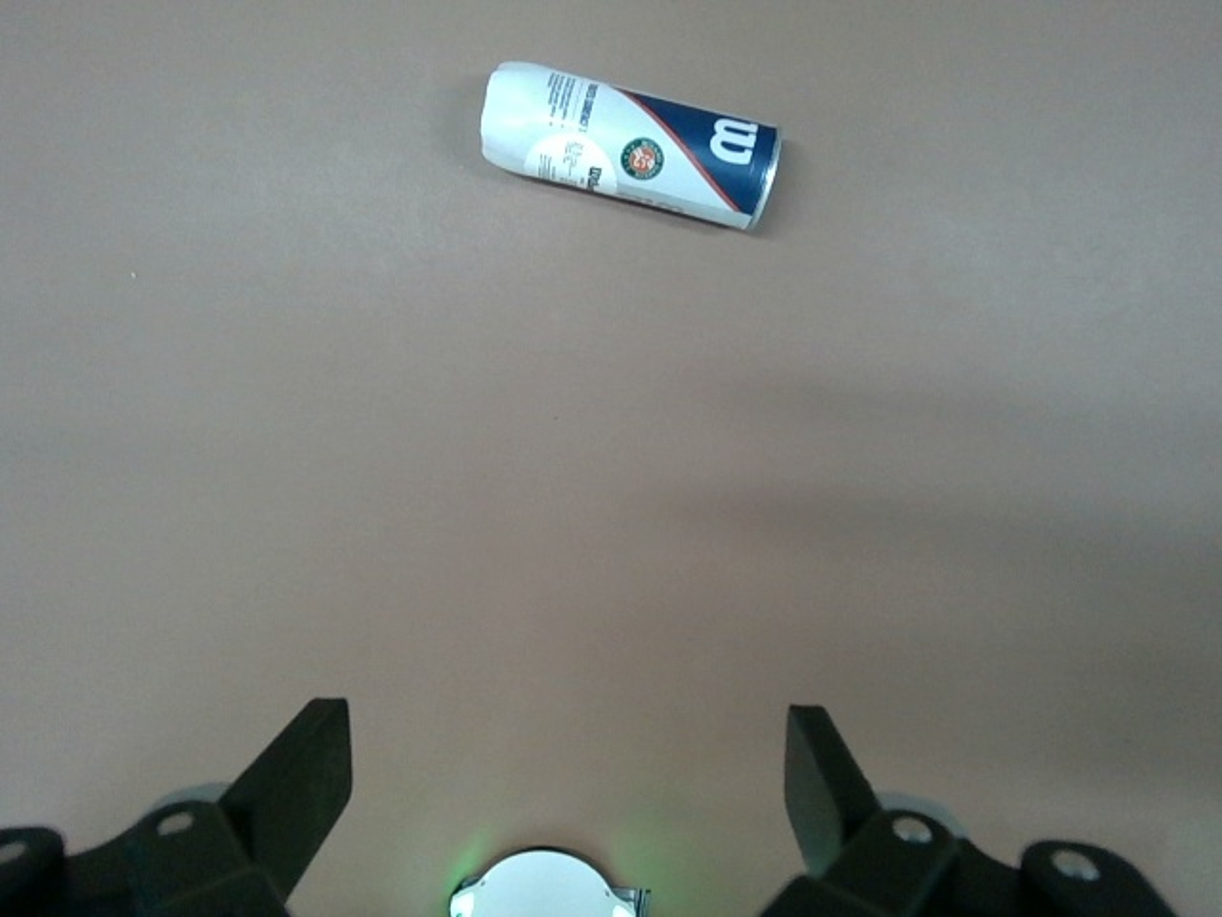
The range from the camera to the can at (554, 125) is 51.7 centimetres.
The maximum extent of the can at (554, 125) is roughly 20.9 centimetres.
